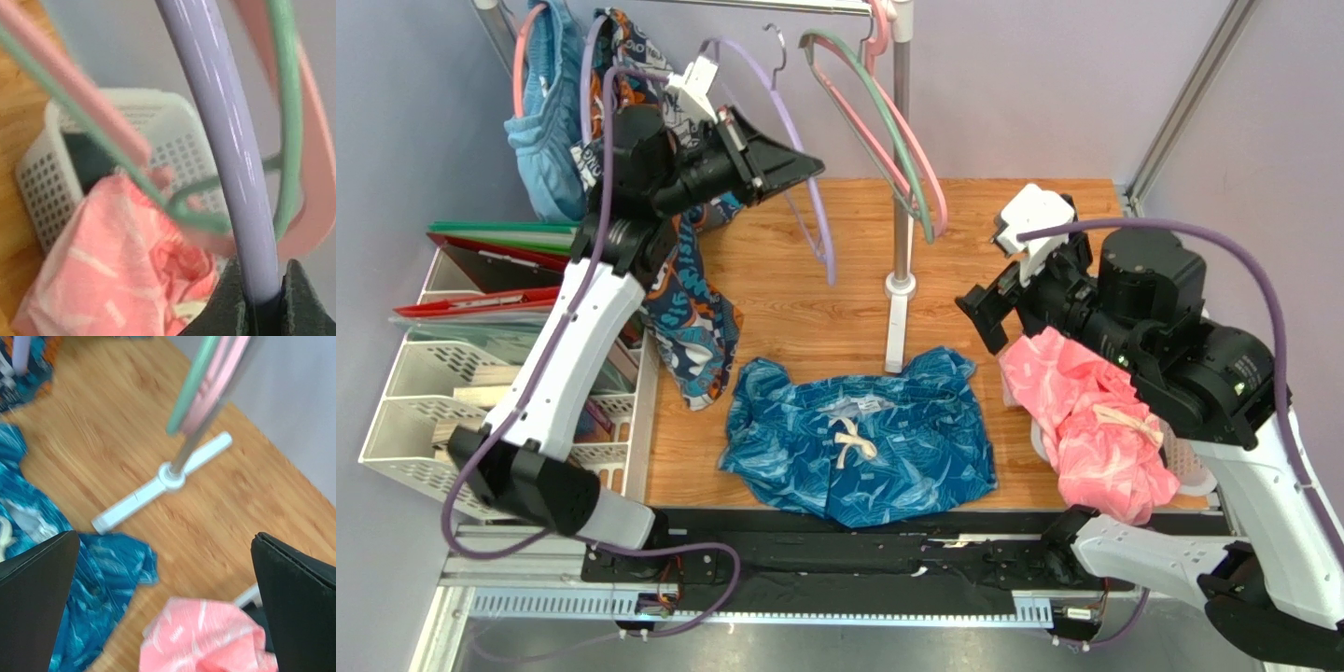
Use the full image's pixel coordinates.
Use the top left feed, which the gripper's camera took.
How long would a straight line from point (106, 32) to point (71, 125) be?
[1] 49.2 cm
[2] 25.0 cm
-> 2
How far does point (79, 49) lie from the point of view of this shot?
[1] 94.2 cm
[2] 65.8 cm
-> 1
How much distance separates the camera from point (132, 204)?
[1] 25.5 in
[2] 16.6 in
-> 1
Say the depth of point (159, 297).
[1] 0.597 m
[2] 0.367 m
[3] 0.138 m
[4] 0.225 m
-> 1
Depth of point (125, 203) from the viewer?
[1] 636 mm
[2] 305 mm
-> 1
